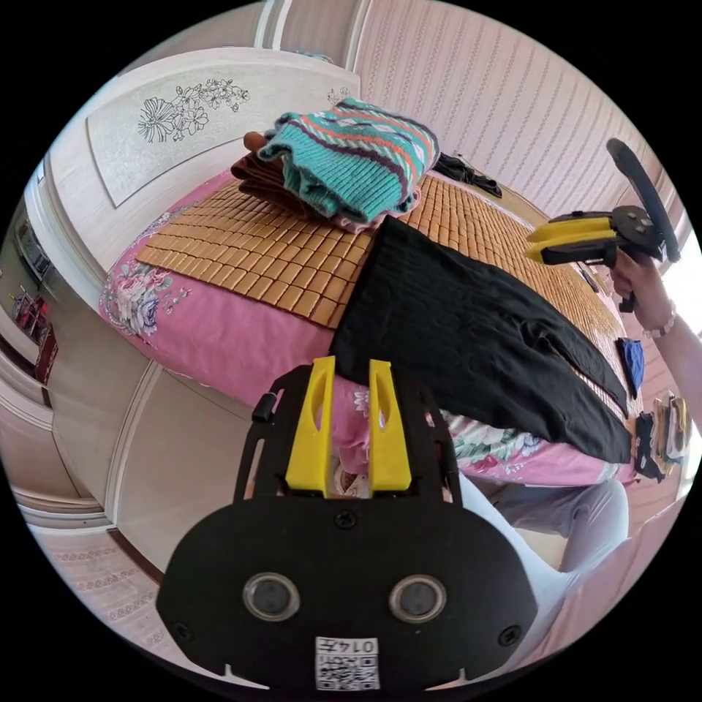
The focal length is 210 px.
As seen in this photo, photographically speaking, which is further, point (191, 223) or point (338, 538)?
point (191, 223)

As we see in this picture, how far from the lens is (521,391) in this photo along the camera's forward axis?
26.3cm

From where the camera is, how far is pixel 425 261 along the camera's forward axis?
349 millimetres

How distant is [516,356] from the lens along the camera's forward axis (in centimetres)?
29.6

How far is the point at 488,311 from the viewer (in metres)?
0.325

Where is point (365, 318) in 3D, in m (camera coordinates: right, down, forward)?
(0.018, -0.053, 0.280)

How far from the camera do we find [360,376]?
0.249m

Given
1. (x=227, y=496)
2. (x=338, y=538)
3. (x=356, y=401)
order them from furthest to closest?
(x=227, y=496)
(x=356, y=401)
(x=338, y=538)

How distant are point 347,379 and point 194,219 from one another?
1.859 feet

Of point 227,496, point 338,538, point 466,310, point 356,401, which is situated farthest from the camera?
point 227,496

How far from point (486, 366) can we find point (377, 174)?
0.365 m

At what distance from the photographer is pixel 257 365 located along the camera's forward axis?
25.8cm

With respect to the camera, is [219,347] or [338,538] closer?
[338,538]

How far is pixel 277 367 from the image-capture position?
0.258 meters

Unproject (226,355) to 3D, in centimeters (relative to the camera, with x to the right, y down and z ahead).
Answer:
(-17.9, -0.3, 25.9)

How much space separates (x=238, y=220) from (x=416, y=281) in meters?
0.419

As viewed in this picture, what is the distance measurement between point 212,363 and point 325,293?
7.91 inches

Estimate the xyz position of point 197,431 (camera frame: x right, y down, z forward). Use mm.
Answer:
(-674, 320, 708)

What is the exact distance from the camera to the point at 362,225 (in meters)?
0.358

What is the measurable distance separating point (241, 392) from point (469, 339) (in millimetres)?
352

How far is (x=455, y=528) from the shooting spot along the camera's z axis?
4.2 cm

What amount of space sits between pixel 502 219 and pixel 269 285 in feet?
3.328

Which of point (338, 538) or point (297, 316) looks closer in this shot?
point (338, 538)
